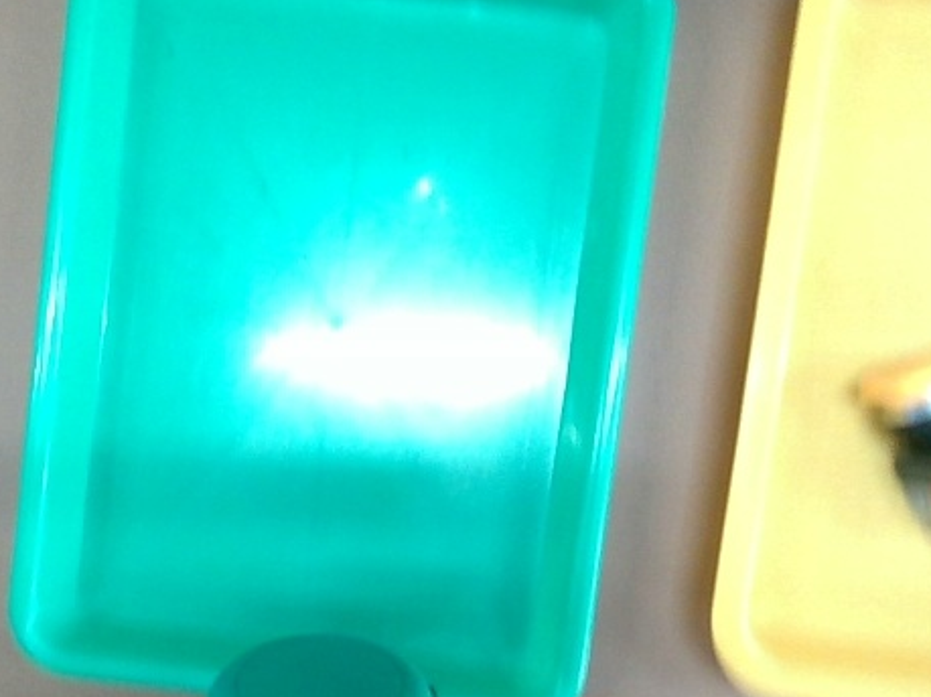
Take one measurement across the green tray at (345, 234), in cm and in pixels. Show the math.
Physical span ≈ 24.7 cm
Edges: (43, 291), (628, 349)
Span in pixels = sqrt((628 - 43)^2 + (349 - 291)^2) = 588 px
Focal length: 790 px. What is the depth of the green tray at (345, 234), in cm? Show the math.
Distance from the camera = focal length * physical span / span in pixels = 790 * 24.7 / 588 = 33.2 cm
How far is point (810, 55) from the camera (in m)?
0.32
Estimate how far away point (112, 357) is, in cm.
35.5
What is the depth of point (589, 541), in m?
0.34
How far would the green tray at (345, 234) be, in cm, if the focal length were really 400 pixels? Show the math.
Distance from the camera = focal length * physical span / span in pixels = 400 * 24.7 / 588 = 16.8 cm
